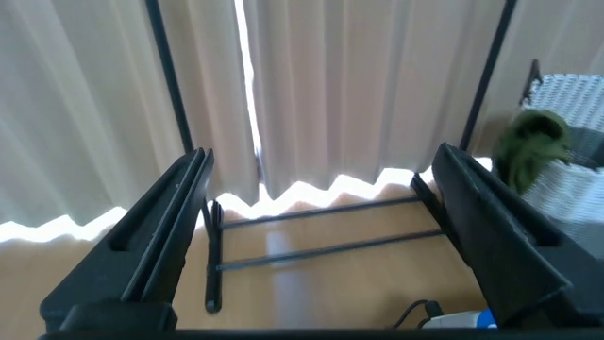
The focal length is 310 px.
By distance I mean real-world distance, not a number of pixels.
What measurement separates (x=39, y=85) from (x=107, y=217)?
48.8 cm

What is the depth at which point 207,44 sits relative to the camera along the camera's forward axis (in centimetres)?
80.4

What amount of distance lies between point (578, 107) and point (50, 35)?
137.7 cm

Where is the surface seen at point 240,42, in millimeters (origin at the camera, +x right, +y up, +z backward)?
(-149, 313, -790)

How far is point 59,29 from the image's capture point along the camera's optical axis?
2.293ft

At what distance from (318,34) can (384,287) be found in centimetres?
69.9

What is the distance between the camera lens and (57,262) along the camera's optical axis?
0.969m

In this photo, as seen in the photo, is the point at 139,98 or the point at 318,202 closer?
the point at 139,98

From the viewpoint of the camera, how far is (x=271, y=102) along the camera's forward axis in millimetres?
900

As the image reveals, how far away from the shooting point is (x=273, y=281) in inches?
34.28

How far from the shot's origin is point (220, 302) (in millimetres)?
817

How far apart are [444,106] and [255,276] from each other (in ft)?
2.638

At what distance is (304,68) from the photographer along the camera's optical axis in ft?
2.828

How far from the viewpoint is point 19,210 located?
3.290 feet

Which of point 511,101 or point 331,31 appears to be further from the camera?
point 511,101

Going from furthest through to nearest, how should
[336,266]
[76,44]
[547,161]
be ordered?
[336,266] > [76,44] > [547,161]

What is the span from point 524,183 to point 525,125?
11.1cm

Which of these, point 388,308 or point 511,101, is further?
point 511,101

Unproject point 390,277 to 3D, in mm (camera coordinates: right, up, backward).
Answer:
(257, -313, -866)

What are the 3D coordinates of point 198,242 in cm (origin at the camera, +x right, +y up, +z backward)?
(-32.4, -24.7, -99.9)

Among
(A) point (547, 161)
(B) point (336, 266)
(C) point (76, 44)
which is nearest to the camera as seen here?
(A) point (547, 161)

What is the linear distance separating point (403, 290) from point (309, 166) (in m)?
0.484

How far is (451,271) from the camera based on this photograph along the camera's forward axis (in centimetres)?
87.4
